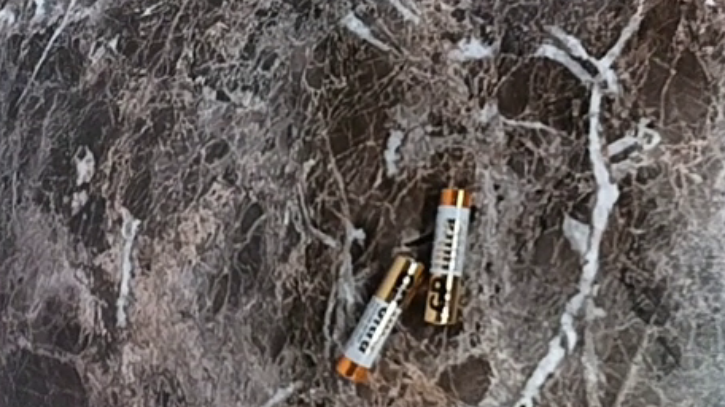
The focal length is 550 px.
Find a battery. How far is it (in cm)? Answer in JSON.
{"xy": [403, 279], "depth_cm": 16.7}
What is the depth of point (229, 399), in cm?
17.2
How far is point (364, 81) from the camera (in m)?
0.197
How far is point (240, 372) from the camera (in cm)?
17.4
